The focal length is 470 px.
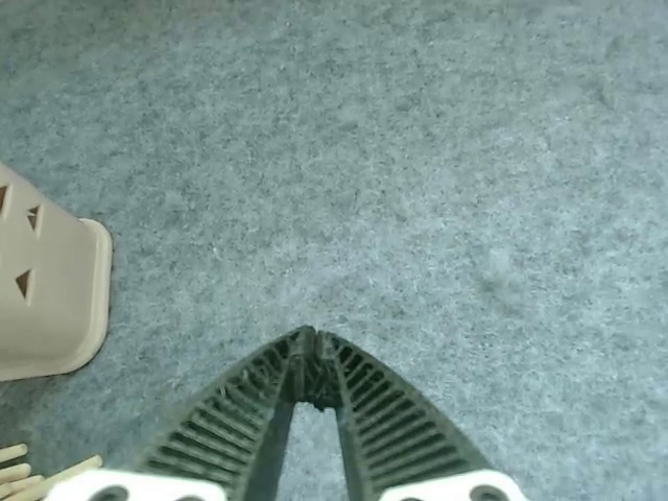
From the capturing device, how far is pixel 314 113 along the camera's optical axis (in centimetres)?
23.7

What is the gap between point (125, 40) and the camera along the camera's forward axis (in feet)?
0.898

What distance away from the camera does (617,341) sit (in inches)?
7.02

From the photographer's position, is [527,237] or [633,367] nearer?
[633,367]

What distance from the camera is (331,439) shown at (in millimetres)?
177

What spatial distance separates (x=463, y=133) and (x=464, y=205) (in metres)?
0.038

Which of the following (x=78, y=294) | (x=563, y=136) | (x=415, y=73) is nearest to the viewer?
(x=78, y=294)

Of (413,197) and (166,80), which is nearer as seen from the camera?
(413,197)

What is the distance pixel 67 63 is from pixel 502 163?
0.249 m

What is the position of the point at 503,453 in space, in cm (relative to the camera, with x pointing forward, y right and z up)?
(16.9, 5.6, -7.2)

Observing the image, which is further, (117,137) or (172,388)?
(117,137)

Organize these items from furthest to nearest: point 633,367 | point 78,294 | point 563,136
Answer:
point 563,136, point 78,294, point 633,367

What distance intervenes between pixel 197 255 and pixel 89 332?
54 millimetres

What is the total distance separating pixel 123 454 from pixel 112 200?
11.7 cm

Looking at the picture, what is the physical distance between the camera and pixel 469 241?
0.201m

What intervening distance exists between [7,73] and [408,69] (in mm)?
234

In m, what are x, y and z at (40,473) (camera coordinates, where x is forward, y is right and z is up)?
(0.185, -0.121, -0.088)

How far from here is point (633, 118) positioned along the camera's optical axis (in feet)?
0.704

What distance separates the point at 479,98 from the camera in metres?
0.229

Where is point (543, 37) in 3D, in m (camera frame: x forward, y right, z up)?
(0.239, 0.100, 0.108)

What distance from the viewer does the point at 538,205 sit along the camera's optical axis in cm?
20.4

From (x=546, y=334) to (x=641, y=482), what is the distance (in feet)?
0.187

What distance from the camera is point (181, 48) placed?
0.266 metres
